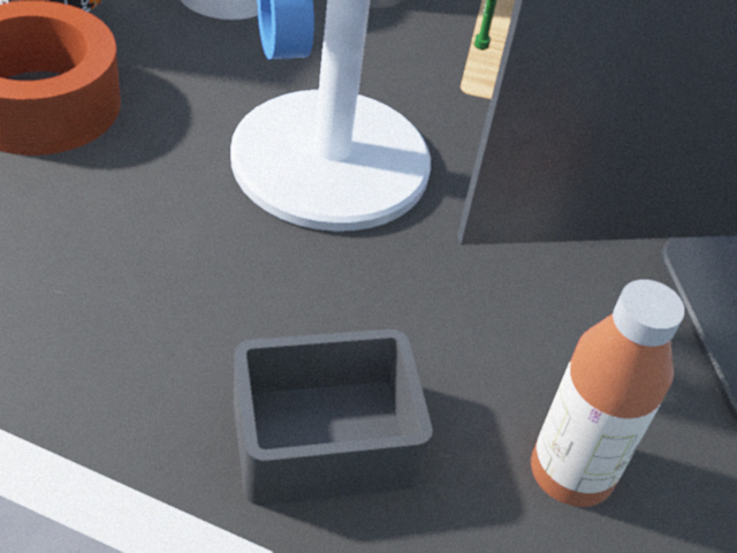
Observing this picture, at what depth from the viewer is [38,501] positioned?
32.5cm

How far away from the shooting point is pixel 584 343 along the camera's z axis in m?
0.49

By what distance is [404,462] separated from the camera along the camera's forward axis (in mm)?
527

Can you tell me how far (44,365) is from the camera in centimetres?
57.8

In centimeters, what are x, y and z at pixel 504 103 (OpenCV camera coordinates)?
(6.4, -8.2, 47.2)

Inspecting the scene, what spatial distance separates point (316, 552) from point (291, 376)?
0.10 metres

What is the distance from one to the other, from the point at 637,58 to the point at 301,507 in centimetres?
28.5

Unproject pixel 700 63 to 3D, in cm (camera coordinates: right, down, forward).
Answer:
(15.8, -10.1, 47.2)

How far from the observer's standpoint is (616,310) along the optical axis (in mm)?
469

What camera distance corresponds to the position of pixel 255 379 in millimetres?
568

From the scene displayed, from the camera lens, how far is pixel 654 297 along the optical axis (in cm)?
46.7

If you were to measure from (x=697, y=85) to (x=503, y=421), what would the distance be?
220 millimetres

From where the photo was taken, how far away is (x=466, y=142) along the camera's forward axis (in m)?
0.76

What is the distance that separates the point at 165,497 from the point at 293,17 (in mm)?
254

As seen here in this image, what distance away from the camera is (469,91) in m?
0.80

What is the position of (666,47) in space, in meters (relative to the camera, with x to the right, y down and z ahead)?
(0.138, -0.106, 0.462)
